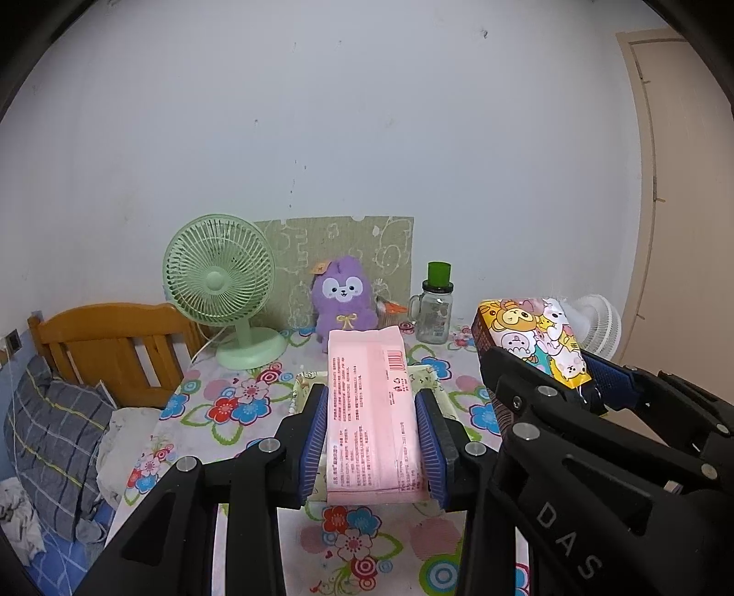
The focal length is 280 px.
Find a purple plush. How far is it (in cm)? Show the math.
Pixel: (340, 292)
Opposite edges: (316, 312), (370, 287)
Span in pixels = sqrt((370 - 316)**2 + (312 - 287)**2) = 60 px
Actual span ~ 13.7 cm
Depth = focal length * actual span / span in pixels = 280 * 13.7 / 60 = 63.9 cm
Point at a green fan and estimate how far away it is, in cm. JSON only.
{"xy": [218, 262], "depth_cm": 42.8}
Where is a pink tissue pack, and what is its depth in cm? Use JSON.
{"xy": [373, 448], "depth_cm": 10.5}
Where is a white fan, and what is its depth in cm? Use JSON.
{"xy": [595, 321], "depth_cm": 65.9}
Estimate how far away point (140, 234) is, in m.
0.555
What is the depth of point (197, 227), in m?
0.399
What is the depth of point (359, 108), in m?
0.543
